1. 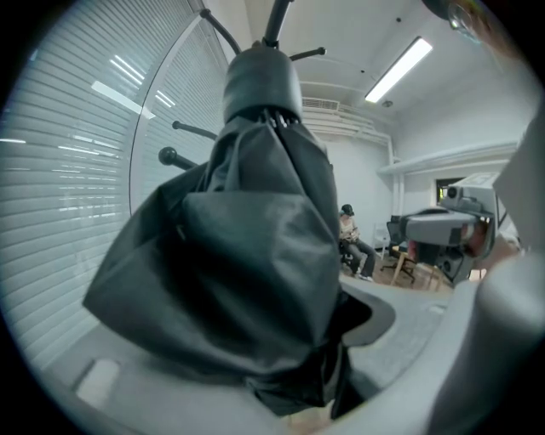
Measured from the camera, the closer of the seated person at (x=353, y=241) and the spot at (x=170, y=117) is the spot at (x=170, y=117).
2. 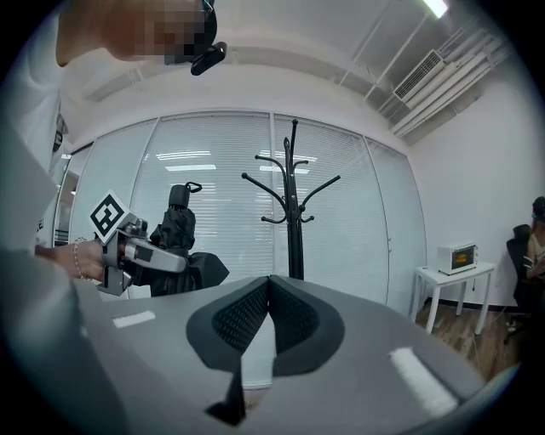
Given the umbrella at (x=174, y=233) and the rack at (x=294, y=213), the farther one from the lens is the rack.
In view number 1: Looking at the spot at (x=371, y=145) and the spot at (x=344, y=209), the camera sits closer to the spot at (x=344, y=209).
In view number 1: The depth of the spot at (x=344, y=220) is 2.24 metres.
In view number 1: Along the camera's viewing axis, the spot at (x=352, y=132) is 2.39 metres out.
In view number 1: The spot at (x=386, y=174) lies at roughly 2.63 metres from the camera.
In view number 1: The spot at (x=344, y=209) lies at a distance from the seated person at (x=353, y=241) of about 0.62 metres.
